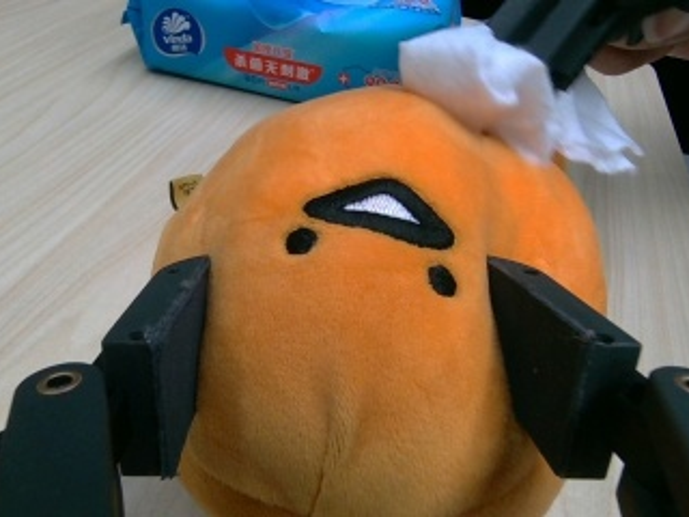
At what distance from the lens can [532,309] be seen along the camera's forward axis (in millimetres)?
79

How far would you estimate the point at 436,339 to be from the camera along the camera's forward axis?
0.08 m

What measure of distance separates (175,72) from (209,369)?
0.27 m

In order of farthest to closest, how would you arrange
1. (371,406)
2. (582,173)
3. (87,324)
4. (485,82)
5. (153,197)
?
(582,173)
(153,197)
(87,324)
(485,82)
(371,406)

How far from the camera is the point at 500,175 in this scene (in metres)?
0.10

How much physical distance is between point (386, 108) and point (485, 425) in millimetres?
63

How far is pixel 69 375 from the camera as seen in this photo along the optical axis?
6.1cm

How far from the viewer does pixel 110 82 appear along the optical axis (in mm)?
284

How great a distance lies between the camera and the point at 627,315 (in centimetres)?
21.2

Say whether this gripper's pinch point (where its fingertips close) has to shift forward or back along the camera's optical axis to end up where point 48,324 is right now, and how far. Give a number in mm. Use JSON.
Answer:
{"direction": "forward", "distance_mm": 51}

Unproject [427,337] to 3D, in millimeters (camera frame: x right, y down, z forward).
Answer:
(13, 13, 78)

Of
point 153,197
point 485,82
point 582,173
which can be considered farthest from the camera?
point 582,173

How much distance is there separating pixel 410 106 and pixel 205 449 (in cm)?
7.8

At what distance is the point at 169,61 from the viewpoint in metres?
0.28

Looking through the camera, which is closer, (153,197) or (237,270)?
(237,270)

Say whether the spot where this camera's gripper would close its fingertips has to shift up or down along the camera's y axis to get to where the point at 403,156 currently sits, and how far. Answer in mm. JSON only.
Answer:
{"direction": "up", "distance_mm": 26}

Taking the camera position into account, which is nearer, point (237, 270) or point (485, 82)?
point (237, 270)

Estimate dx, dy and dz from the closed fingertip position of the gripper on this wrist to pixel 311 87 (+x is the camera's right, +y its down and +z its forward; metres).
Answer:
(-0.021, -0.109, 0.166)

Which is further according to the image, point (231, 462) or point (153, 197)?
point (153, 197)

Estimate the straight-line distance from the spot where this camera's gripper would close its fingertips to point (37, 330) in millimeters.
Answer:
124

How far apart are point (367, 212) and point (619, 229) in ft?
0.71

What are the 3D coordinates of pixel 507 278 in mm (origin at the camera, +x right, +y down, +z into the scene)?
(29, 4, 86)

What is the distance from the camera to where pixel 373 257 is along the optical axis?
0.08 metres

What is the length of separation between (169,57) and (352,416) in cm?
28.1

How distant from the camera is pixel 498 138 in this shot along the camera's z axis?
0.376 ft

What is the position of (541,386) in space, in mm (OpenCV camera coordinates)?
(31, 20, 77)
